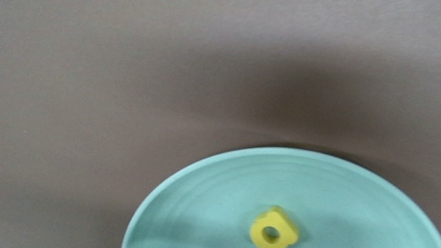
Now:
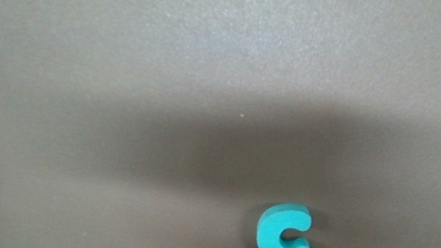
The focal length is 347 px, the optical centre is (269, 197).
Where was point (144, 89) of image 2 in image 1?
out of view
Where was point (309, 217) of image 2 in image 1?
out of view
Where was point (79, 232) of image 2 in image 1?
out of view
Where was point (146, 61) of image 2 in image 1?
out of view
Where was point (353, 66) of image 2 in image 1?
out of view
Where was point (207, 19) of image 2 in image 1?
out of view
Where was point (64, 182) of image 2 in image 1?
out of view
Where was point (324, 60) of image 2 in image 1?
out of view
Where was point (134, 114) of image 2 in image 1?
out of view
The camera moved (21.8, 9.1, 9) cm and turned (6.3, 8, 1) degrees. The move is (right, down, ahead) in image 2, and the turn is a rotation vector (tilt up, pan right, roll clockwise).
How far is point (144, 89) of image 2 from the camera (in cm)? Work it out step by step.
Match in image 1: out of view, so can't triangulate
Depth ≈ 12.4 cm
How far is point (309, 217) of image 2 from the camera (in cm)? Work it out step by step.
Match in image 1: out of view, so can't triangulate
Depth ≈ 13.3 cm
